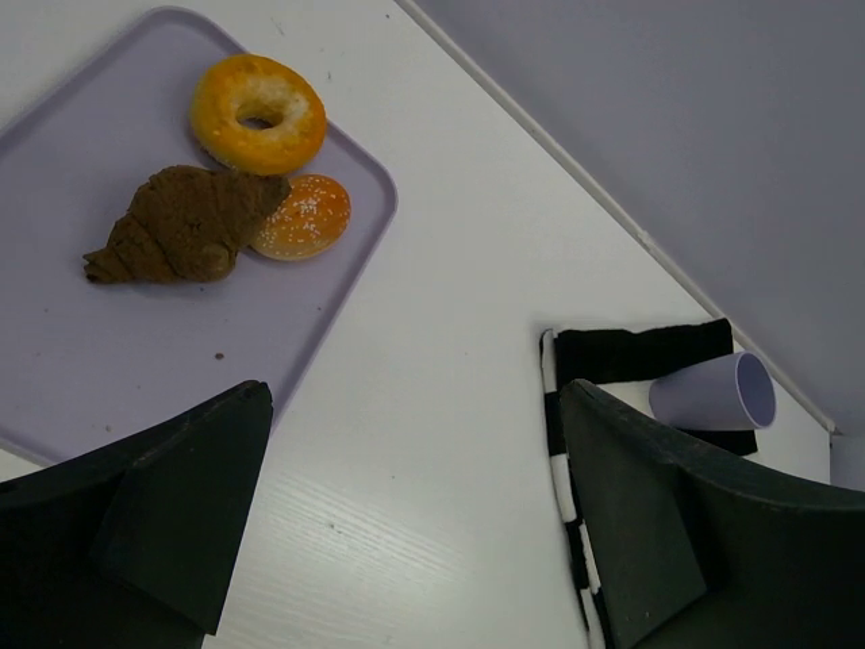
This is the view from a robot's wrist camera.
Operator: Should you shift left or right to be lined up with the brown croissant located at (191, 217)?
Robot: Left.
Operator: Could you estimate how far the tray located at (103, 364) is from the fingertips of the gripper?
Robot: 9 inches.
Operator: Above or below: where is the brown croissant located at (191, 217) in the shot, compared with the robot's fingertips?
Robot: Above.
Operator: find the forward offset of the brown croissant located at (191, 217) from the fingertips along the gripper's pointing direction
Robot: 6 inches.
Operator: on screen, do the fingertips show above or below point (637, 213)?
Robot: Below.
